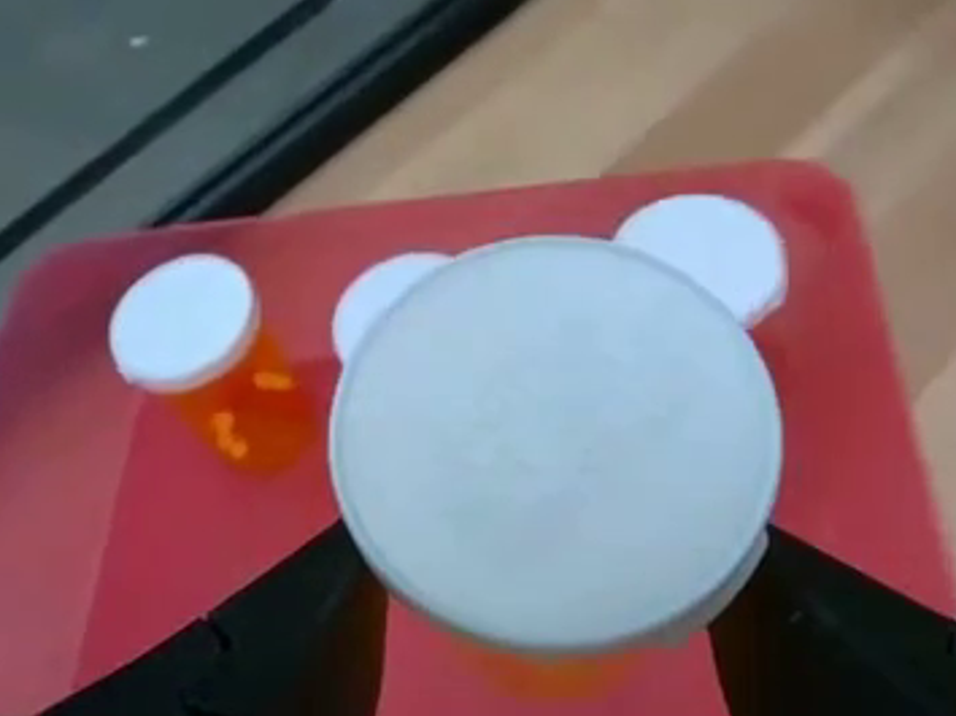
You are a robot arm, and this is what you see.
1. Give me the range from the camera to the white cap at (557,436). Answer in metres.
0.080 metres
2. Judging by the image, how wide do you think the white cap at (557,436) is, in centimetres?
4.1 centimetres
